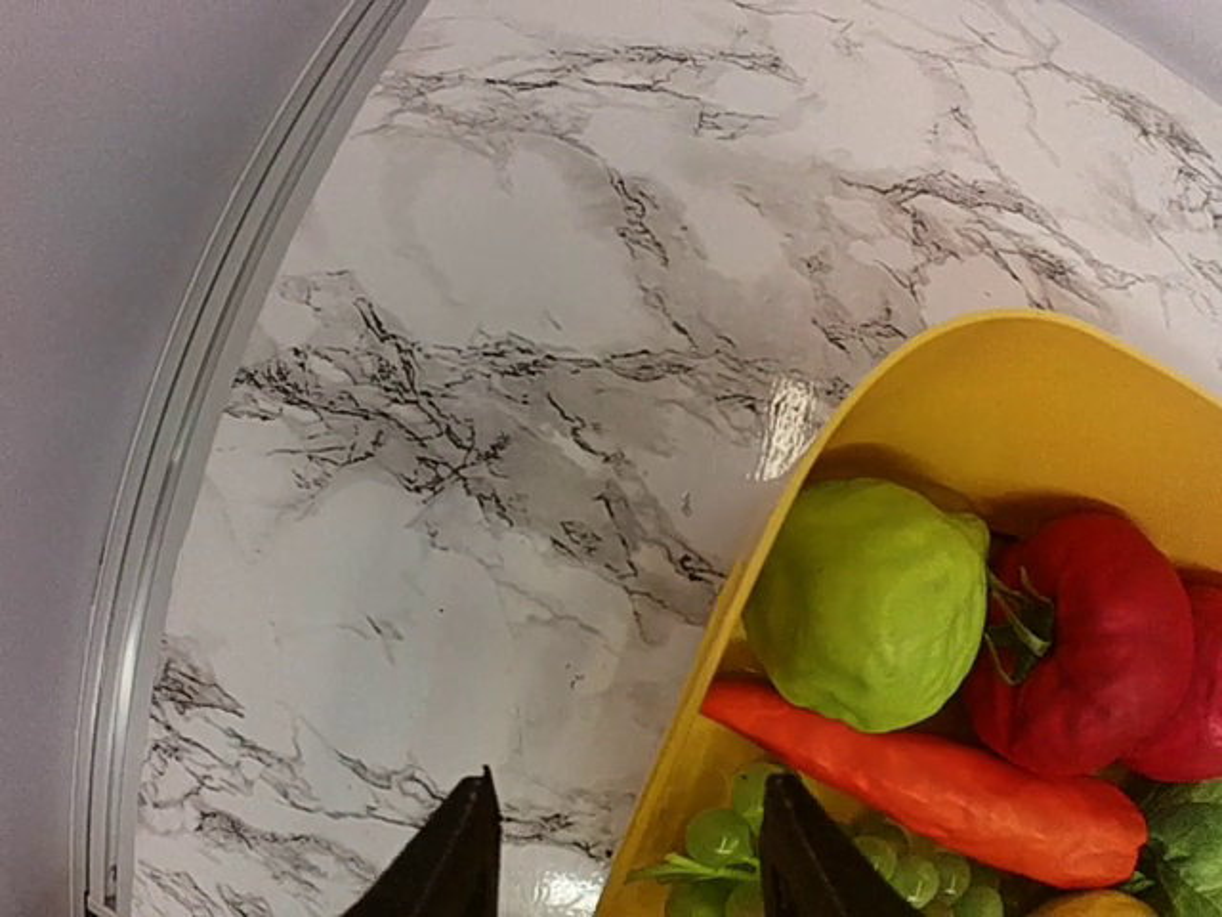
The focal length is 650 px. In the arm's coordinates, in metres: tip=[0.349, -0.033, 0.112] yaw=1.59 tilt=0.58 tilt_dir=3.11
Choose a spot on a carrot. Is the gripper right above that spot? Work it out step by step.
Carrot: pixel (1066, 831)
Going straight down, the gripper lands at: (619, 686)
Gap right in the picture ≈ 0.140 m
Gap up in the picture ≈ -0.055 m
Picture right, in the arm's axes = (cos(yaw), sin(yaw)) = (cos(1.59), sin(1.59)) = (-0.019, 1.000)
Picture up, in the arm's axes = (-sin(yaw), cos(yaw)) = (-1.000, -0.019)
Move = gap right × picture right + gap up × picture up = 0.140 × (-0.019, 1.000) + (-0.055) × (-1.000, -0.019) = (0.052, 0.141) m
New position = tip + move = (0.349, -0.033) + (0.052, 0.141) = (0.401, 0.108) m
Distance to move = √(0.052² + 0.141²) = 0.150 m
Lined up (within 0.02 m)? 0.150 ≥ 0.02, so no
